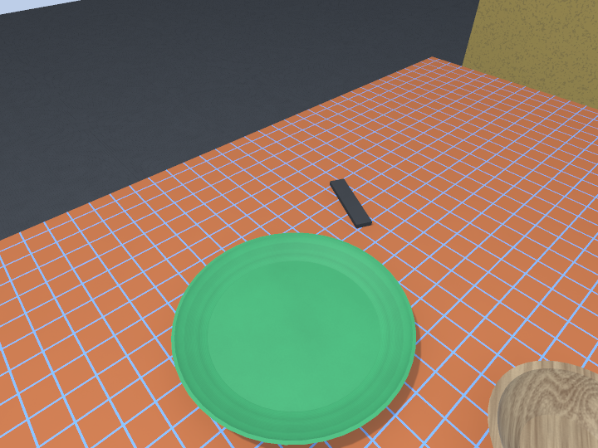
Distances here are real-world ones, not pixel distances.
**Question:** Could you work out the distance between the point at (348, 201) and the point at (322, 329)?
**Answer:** 14.0 cm

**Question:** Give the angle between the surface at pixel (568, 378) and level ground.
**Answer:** 57°

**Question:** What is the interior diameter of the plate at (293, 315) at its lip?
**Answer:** 15.6 cm

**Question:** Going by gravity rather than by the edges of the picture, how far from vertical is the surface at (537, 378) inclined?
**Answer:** 36°

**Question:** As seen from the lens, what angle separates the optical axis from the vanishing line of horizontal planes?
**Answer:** 43°

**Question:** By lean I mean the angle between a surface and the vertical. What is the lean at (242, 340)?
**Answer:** 90°

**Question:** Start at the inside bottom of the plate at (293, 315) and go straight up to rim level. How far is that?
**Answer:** 1.1 cm

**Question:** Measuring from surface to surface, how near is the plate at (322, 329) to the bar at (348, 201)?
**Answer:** 3.5 cm

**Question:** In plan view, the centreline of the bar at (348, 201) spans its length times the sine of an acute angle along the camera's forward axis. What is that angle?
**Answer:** 73°

